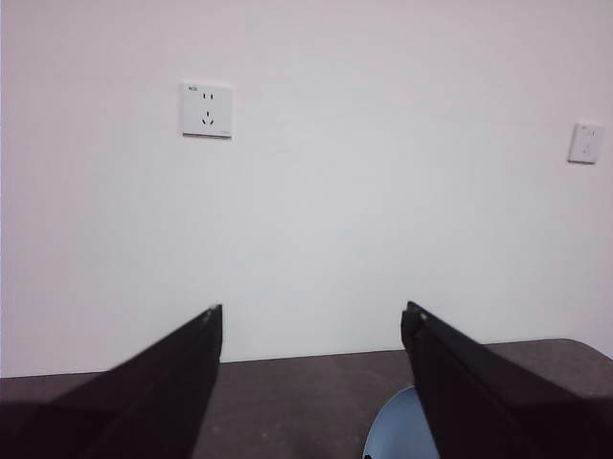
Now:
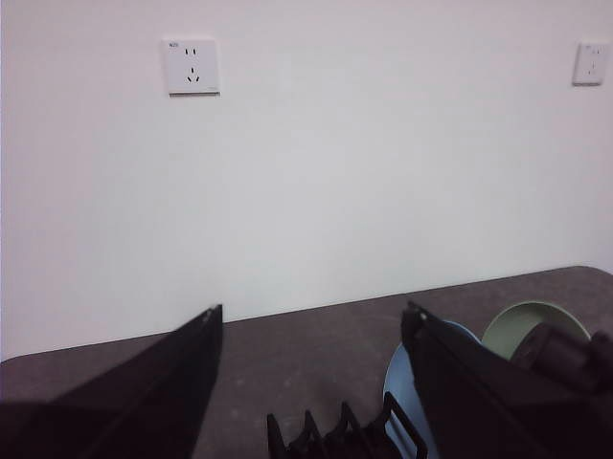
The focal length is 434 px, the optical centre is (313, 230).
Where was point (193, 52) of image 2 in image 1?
[211, 97]
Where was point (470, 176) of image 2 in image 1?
[465, 240]
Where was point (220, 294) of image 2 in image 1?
hidden
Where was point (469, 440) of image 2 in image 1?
on the gripper
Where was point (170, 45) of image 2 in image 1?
[190, 88]
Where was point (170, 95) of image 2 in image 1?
[184, 134]
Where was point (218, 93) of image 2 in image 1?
[231, 137]
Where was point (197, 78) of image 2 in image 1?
[212, 122]
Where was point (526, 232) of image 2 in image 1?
[515, 300]
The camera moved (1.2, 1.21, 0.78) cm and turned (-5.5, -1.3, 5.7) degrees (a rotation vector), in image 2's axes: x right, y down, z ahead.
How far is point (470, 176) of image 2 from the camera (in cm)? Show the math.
Same point in image 1: (465, 240)
Lens distortion: small
Corrected for the turn = (465, 240) rotated by (5.5, 1.3, -5.7) degrees = (475, 182)
Shift in y = 182 - 176 = 6 px, too small to triangulate
Estimated depth: about 94.5 cm
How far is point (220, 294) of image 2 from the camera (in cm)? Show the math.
Same point in image 1: hidden, so can't triangulate
Estimated depth: about 89.6 cm
